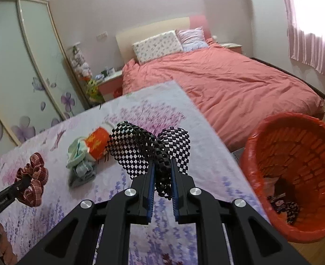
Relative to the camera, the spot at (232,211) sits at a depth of 6.1 cm.
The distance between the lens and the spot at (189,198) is 7.4 cm.
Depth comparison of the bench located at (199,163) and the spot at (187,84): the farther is the spot at (187,84).
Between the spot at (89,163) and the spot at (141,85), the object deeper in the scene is the spot at (141,85).
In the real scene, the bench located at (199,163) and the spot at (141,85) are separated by 112.5 cm, point to point.
